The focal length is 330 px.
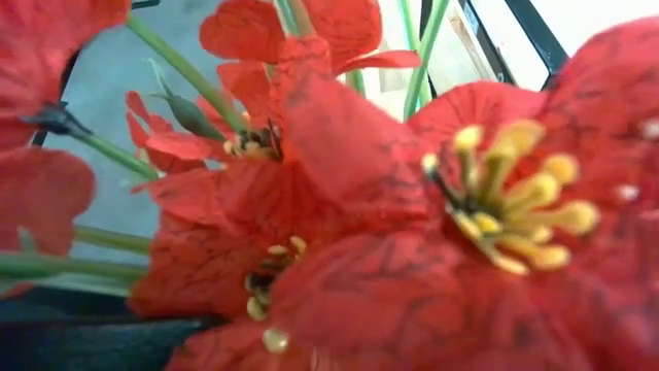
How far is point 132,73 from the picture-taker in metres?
1.781

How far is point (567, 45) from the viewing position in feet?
0.650

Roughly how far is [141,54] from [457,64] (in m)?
2.003

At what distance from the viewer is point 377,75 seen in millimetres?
412

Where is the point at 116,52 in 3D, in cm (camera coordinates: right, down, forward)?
(-127.0, -77.6, 190.9)

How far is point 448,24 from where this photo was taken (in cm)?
43.9

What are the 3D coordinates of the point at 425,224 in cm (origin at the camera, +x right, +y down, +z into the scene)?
(1.7, 0.7, 6.4)

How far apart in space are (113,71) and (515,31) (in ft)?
7.156

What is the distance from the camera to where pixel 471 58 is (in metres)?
0.401

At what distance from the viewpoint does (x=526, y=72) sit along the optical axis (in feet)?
0.551

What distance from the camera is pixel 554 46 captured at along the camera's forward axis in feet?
0.510

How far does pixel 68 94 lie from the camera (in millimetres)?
1795

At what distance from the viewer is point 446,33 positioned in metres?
0.432

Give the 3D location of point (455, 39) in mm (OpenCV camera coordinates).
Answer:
(153, -187, 423)
